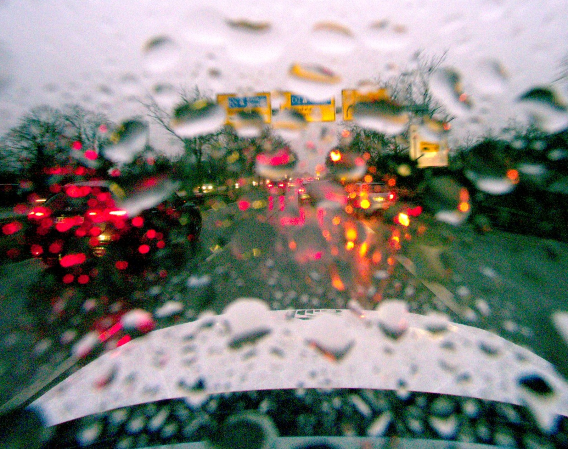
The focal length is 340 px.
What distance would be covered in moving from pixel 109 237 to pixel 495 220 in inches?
442

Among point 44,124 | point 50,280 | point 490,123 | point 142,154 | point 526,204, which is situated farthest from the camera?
point 44,124

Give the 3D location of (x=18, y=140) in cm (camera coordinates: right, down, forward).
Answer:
(-3214, -1026, 4338)

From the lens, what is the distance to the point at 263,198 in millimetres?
21909

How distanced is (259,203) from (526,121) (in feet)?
53.6

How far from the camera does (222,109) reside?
21.0m

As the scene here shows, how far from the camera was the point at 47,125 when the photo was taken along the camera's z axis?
45156 mm

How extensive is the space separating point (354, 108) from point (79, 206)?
1808cm

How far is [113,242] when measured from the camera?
19.0 feet

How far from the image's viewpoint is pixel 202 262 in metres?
6.95

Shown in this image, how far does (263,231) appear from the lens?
72.6 ft

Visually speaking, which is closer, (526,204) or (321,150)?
(526,204)

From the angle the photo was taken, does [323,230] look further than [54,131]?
No

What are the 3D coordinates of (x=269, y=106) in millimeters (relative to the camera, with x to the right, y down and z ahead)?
(-879, -7243, 20852)

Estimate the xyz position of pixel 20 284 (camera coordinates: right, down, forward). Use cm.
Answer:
(-368, 79, 528)

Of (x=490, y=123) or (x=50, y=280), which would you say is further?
(x=490, y=123)

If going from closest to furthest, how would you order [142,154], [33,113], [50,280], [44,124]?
[50,280] → [142,154] → [44,124] → [33,113]

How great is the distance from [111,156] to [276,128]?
4629cm

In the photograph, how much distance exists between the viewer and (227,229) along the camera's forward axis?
22010mm

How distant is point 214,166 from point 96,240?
16644 millimetres

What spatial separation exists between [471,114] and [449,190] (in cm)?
589

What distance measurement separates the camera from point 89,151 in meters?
47.3

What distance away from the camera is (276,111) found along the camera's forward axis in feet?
68.6
